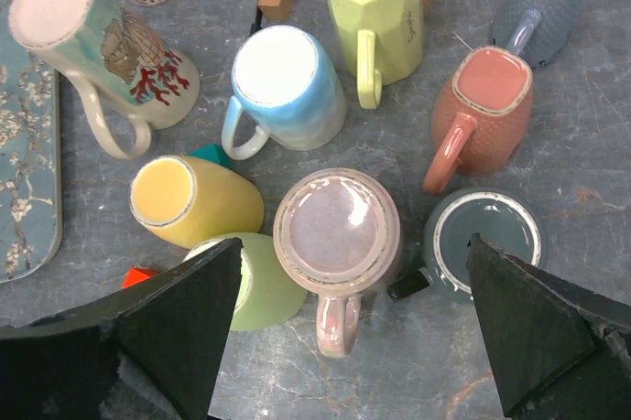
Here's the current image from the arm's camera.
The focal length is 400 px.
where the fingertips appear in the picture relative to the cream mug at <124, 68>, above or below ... Below.
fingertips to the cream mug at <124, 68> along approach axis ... 224 mm.
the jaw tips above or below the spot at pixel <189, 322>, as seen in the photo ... Above.
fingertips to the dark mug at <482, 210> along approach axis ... 85 mm.
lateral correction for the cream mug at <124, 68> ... Left.
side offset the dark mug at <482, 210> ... 87 mm right.
